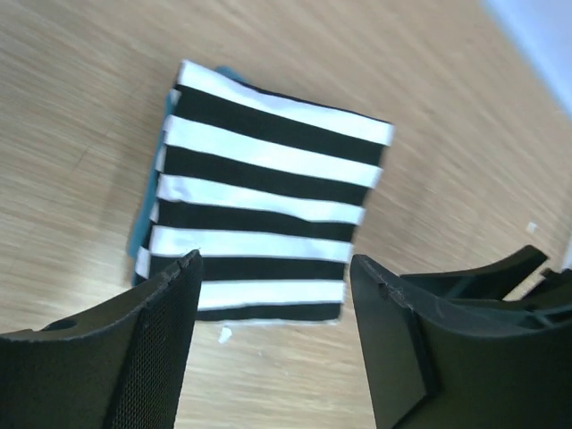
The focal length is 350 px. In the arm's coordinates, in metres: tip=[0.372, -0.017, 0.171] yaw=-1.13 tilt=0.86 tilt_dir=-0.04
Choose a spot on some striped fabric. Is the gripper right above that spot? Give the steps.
Striped fabric: at (266, 173)
Going straight down, the gripper lands at: (204, 223)
Error right in the image ≈ 0.049 m
Error up in the image ≈ 0.033 m
Image right, in the arm's axes = (cos(yaw), sin(yaw)) = (cos(-1.13), sin(-1.13)) = (0.427, -0.904)
Image up, in the arm's axes = (-sin(yaw), cos(yaw)) = (0.904, 0.427)
Move = error right · image right + error up · image up = 0.049 · (0.427, -0.904) + 0.033 · (0.904, 0.427) = (0.051, -0.030) m
New position = tip + move = (0.372, -0.017) + (0.051, -0.030) = (0.423, -0.047) m
Length of the move = √(0.051² + (-0.030)²) = 0.059 m
Lined up (within 0.02 m)? 0.059 ≥ 0.02, so no
